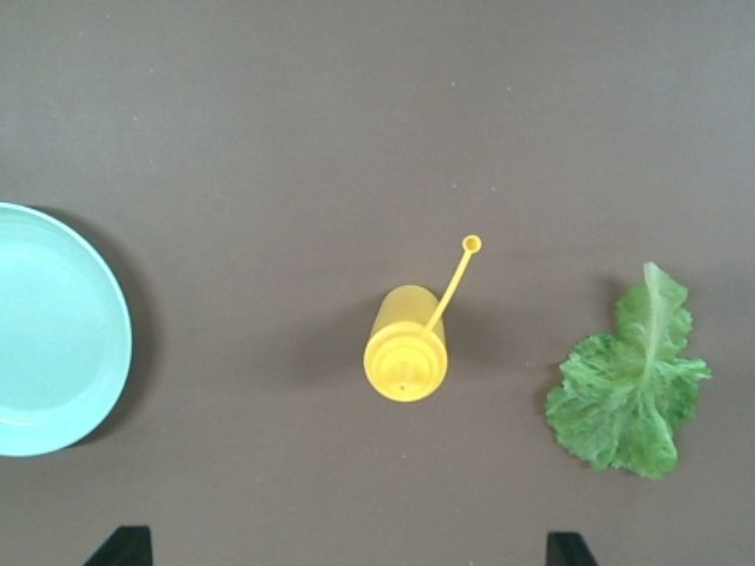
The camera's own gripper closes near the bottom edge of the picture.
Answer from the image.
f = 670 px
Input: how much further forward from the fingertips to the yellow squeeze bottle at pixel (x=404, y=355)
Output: 20.7 cm
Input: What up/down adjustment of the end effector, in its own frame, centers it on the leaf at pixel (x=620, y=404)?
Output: 5.8 cm down
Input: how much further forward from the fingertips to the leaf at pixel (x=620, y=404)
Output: 33.9 cm
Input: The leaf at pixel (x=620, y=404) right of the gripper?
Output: yes
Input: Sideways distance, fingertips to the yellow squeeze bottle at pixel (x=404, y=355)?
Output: 1.6 cm right
